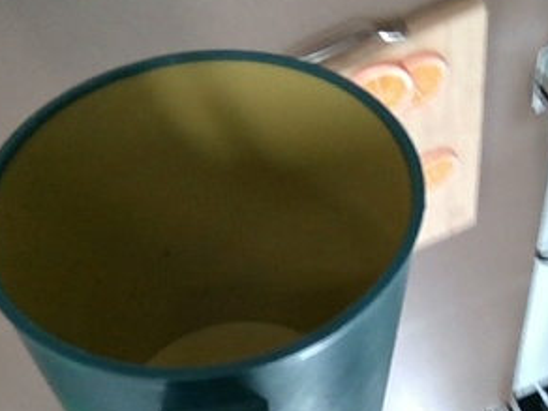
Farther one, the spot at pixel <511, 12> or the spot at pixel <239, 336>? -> the spot at pixel <511, 12>
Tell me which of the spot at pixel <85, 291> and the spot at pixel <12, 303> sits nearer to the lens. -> the spot at pixel <12, 303>
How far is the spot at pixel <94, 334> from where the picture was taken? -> 0.180 meters
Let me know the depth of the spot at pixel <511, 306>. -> 1.183 meters
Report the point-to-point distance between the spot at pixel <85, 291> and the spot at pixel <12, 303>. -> 0.050 meters
